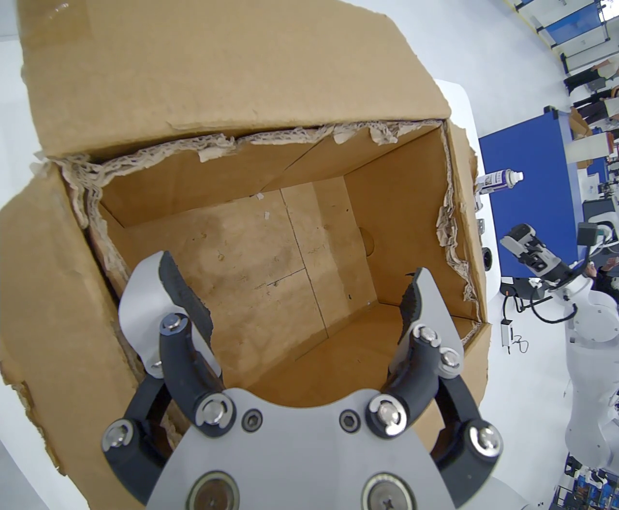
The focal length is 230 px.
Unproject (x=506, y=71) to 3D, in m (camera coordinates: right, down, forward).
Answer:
(2.532, -2.357, 2.569)

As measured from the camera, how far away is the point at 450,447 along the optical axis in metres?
0.064

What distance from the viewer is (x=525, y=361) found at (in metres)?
2.340

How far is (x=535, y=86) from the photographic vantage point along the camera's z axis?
306.0 cm

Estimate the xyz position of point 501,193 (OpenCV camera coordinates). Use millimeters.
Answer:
(826, -281, 911)

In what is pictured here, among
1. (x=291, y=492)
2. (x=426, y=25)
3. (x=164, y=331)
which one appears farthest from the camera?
(x=426, y=25)

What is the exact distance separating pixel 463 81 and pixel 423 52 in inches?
23.70

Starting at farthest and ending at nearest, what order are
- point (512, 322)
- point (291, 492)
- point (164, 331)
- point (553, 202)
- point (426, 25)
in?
point (512, 322) → point (426, 25) → point (553, 202) → point (164, 331) → point (291, 492)

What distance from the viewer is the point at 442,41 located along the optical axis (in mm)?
1811

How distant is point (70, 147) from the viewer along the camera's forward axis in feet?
0.240

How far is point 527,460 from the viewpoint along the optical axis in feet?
7.892

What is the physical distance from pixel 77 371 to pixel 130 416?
0.104 ft

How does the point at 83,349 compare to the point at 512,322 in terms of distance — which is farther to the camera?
the point at 512,322

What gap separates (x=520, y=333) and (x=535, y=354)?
0.470 m

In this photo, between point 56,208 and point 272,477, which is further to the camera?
point 56,208

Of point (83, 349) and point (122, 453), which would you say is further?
point (83, 349)

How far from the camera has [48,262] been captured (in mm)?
78

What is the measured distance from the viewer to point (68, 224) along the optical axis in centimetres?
8.0

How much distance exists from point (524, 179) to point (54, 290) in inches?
49.26

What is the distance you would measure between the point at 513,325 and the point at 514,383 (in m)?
0.598

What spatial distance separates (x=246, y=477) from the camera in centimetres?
4.7

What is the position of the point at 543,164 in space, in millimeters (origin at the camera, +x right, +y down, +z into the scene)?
(877, -352, 768)

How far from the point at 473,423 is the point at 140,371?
0.116 metres
